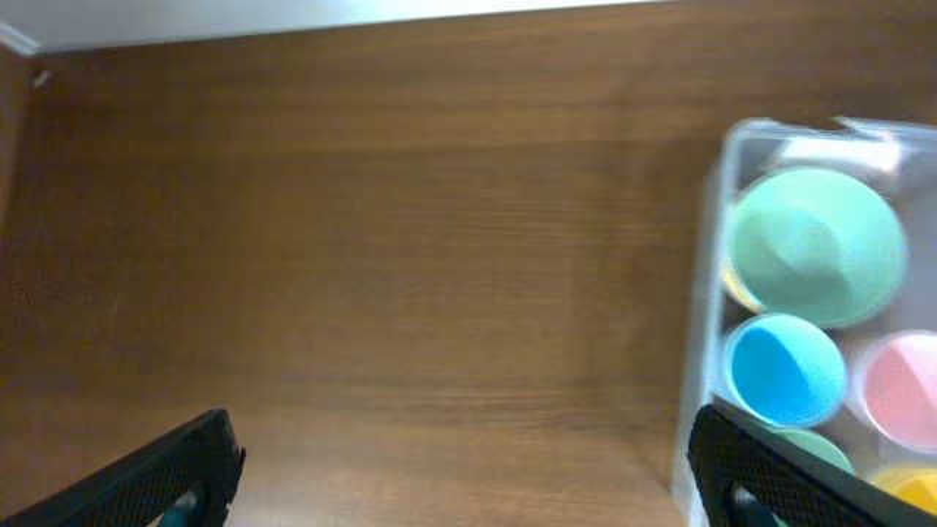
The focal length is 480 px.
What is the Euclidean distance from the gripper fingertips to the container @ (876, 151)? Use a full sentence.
From the fingertips, the distance to the container @ (876, 151) comes to 0.416 meters.
